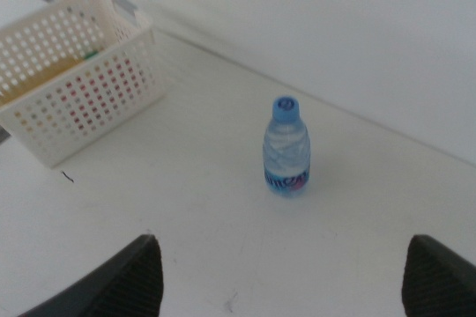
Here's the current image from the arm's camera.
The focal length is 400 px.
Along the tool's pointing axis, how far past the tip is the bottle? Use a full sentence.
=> The forward offset of the bottle from the gripper's fingertips along the tool axis is 14.6 in.
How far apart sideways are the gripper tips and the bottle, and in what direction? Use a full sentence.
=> The left-right offset of the bottle with respect to the end effector is 0.9 in to the right.
